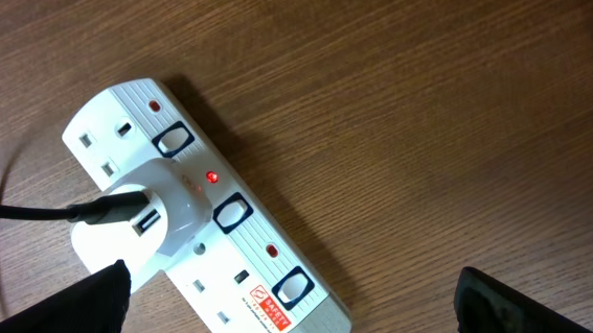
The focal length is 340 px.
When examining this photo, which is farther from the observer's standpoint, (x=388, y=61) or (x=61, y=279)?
(x=61, y=279)

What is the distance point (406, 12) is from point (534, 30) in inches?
2.91

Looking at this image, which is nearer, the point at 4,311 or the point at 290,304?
the point at 290,304

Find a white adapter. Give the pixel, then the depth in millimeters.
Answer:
(150,232), 155 millimeters

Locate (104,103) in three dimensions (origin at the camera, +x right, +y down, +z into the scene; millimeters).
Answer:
(-112, -37, 195)

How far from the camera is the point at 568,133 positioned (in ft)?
0.64

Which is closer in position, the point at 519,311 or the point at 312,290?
the point at 519,311

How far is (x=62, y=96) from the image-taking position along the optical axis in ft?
0.74

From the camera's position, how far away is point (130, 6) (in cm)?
21.8

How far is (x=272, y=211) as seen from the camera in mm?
213

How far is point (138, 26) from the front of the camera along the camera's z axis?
8.58 inches

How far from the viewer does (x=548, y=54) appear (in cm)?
19.4

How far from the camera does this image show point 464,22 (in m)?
0.20

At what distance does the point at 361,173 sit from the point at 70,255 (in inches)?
7.89

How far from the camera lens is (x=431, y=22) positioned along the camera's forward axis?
0.658 ft

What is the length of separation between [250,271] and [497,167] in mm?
155

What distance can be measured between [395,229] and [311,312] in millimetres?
69

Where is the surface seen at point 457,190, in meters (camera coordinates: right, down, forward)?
(0.095, 0.014, 0.201)
